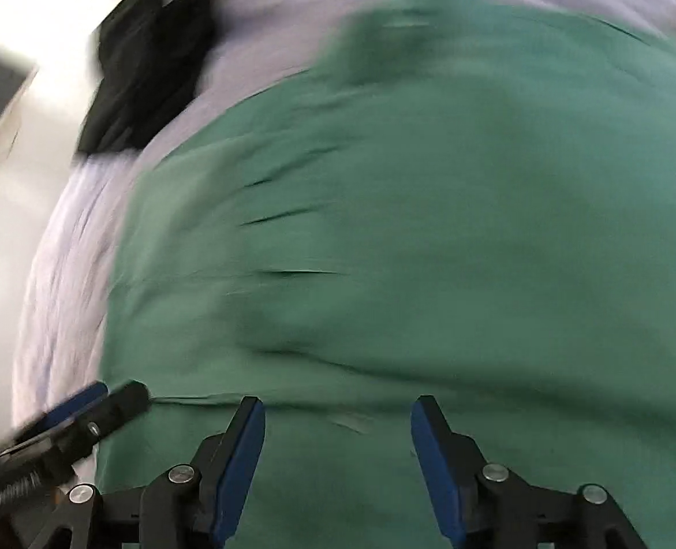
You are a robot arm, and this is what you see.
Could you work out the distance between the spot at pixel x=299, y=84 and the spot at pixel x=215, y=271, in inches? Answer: About 6.0 inches, straight-line.
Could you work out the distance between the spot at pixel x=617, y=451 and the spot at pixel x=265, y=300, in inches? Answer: About 6.5 inches, straight-line.
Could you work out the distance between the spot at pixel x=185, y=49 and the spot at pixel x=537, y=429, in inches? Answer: About 18.1 inches, straight-line.
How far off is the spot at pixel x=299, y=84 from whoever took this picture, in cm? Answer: It's 24.3 centimeters away.
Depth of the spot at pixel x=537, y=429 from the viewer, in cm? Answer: The depth is 9.9 centimeters.
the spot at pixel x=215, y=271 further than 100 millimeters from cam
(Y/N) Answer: Y.
